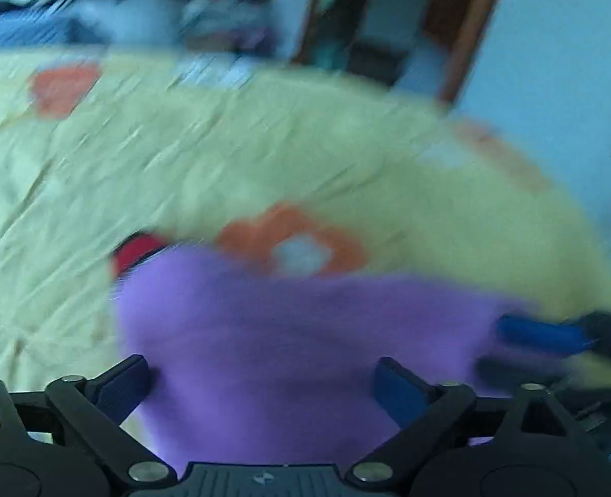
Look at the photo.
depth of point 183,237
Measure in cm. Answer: That's 23.1 cm.
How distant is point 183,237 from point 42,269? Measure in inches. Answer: Straight line: 3.6 in.
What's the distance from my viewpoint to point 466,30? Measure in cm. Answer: Around 107.7 cm.
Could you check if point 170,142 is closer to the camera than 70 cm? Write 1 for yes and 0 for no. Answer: 1
